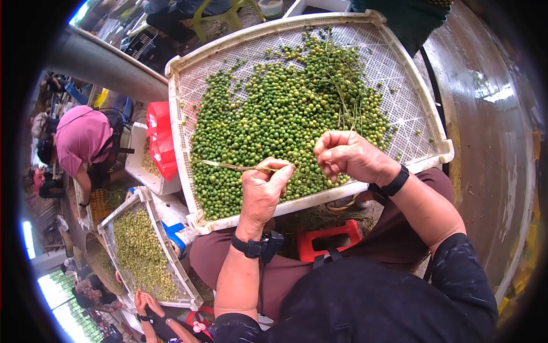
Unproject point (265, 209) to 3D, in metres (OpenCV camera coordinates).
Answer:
(-0.033, 0.048, 0.282)

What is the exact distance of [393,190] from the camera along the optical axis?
0.29 m

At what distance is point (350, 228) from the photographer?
744 mm

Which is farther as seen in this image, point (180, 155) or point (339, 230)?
point (339, 230)

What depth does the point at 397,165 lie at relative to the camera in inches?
10.66

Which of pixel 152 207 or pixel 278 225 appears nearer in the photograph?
pixel 152 207

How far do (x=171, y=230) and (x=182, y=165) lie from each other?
40.8 centimetres

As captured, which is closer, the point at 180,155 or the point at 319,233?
the point at 180,155

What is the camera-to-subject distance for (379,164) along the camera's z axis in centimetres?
26.3

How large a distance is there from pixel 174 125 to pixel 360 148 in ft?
1.64

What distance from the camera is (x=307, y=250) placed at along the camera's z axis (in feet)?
2.11

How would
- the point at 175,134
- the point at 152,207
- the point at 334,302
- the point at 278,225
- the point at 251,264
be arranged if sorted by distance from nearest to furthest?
the point at 334,302
the point at 251,264
the point at 175,134
the point at 152,207
the point at 278,225

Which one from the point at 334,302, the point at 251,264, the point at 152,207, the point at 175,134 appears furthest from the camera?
the point at 152,207

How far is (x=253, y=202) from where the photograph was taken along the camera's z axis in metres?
0.28

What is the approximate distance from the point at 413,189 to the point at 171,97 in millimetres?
686

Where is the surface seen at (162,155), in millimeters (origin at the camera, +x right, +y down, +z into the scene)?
(-460, -93, 533)

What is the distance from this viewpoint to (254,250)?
30.7cm

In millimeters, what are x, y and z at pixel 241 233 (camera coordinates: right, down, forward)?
(-79, 94, 298)

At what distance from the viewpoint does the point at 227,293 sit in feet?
0.95

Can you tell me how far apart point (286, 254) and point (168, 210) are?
65.4cm

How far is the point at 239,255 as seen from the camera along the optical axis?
29.9cm

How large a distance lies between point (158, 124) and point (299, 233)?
78.4cm

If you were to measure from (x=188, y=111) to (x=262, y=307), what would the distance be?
2.021 ft
